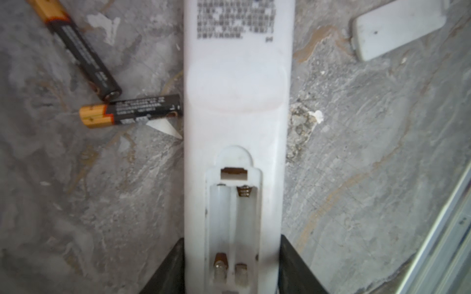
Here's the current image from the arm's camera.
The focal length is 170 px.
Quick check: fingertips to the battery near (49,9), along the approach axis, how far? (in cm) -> Approx. 2 centimeters.
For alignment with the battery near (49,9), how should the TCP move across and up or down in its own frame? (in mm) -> Left 71 millimeters / up 106 millimeters.
